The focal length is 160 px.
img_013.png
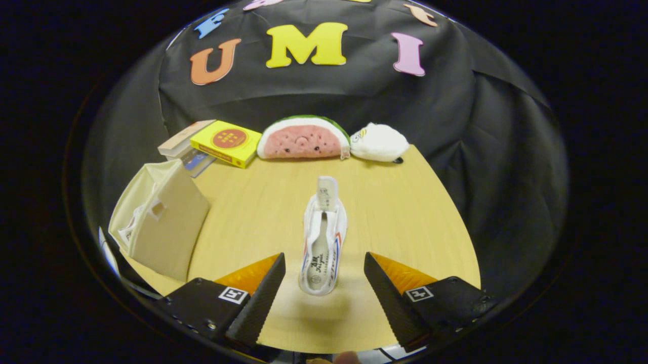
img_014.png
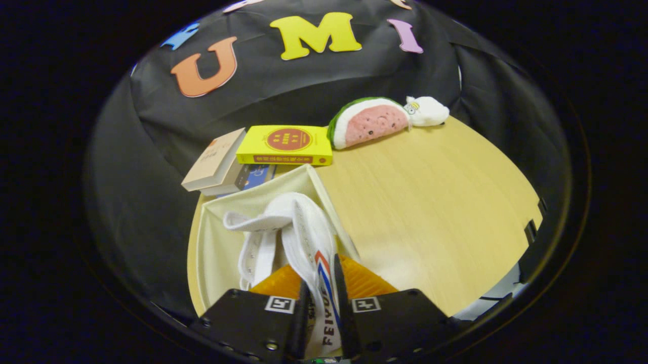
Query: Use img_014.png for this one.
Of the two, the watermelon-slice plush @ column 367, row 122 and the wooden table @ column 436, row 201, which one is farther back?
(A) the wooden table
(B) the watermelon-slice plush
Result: B
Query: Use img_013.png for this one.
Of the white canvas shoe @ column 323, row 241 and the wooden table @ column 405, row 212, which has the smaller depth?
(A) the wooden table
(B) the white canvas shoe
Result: B
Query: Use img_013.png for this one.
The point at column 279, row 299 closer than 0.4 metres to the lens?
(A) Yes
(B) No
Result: A
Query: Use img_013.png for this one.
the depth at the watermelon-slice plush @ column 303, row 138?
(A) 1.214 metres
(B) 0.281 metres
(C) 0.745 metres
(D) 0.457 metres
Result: D
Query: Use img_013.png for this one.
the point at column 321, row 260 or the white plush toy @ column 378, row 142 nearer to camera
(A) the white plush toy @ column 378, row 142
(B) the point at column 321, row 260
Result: B
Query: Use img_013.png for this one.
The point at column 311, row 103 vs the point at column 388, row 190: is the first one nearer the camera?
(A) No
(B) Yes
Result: A
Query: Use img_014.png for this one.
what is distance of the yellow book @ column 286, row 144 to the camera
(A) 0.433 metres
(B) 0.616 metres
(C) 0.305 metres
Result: A
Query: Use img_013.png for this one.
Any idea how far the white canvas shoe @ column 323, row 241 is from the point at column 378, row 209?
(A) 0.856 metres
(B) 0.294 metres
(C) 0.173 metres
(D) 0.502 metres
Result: C
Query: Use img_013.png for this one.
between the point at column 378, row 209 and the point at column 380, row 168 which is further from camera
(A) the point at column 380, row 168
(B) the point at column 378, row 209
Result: A
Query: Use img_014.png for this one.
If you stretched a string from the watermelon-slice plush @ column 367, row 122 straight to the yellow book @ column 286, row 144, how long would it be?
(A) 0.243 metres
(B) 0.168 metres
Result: A
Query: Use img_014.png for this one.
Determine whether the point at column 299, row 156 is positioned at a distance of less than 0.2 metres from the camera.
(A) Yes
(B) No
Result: B
